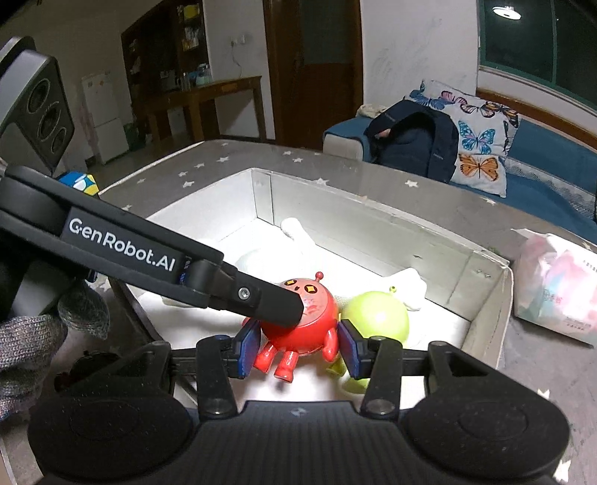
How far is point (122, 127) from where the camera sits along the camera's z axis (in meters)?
3.284

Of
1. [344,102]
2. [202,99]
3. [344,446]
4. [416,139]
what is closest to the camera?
[344,446]

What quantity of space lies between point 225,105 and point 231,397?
303.9cm

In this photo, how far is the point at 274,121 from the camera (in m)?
2.313

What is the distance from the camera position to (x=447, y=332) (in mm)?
201

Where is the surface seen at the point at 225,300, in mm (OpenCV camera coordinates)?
(-30, 16, 109)

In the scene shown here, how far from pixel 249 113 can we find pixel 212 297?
2741 mm

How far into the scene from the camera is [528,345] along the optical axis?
0.580 feet

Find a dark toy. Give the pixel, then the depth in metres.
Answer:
[90,366], 0.141 metres

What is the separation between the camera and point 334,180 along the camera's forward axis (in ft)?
1.410

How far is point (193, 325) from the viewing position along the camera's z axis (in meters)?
0.227

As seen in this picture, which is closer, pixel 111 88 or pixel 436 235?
pixel 436 235

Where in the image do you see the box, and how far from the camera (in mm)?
(373, 209), 225 mm

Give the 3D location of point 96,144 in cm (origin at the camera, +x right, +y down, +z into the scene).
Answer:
(-302.8, -173.5, 307.2)

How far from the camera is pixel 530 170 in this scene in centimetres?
109.9

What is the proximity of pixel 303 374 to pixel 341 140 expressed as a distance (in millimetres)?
1129

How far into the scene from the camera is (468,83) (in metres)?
1.221

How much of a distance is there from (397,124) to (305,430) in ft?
4.050
